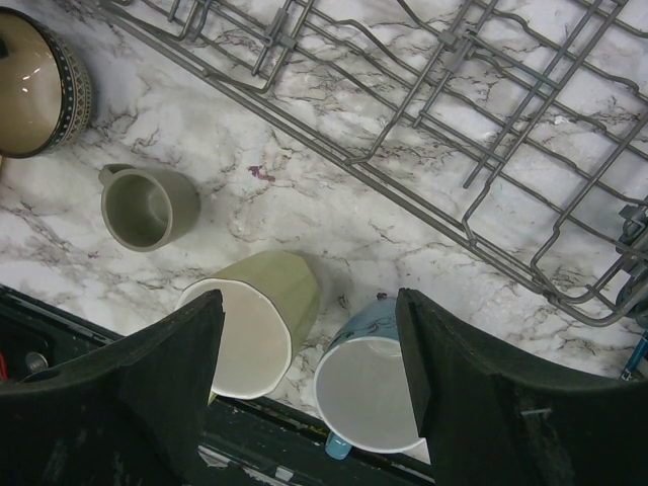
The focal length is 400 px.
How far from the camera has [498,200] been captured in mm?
300

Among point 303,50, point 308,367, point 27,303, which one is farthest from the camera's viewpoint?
point 27,303

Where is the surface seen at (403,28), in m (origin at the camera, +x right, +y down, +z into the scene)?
(0.056, -0.159, 0.288)

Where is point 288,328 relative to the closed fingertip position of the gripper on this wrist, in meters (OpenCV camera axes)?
(-0.018, 0.030, 0.091)

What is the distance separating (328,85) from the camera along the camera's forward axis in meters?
0.310

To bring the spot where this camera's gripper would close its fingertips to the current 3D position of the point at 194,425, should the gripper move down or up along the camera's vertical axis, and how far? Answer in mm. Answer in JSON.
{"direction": "down", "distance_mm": 33}

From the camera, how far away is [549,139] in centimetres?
28.2

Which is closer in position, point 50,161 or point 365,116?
point 365,116

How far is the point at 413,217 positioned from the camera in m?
0.318

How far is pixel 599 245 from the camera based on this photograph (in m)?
0.290

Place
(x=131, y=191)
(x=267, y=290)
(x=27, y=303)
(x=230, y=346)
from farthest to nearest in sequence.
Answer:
(x=27, y=303)
(x=131, y=191)
(x=230, y=346)
(x=267, y=290)

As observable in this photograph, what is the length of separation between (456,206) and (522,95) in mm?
90

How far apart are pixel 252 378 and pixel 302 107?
20.9 centimetres

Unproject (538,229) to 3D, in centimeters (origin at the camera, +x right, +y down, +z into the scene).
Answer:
(16.0, -1.3, 29.8)

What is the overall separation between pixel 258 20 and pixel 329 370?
0.877ft

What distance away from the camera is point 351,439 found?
0.256 m

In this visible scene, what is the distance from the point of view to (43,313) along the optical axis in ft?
1.427

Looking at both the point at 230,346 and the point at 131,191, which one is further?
the point at 131,191

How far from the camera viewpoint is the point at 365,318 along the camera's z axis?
10.57 inches

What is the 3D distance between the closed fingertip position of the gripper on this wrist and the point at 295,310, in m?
0.115

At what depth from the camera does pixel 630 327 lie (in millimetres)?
298

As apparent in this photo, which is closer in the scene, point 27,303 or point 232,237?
point 232,237

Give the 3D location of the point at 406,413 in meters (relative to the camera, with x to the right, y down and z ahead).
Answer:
(0.052, 0.111, 0.260)

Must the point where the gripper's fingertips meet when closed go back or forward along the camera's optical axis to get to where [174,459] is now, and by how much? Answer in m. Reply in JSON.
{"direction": "back", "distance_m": 0.048}

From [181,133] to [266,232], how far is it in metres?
0.115

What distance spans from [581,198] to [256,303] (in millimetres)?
237

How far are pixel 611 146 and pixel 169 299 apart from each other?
0.393m
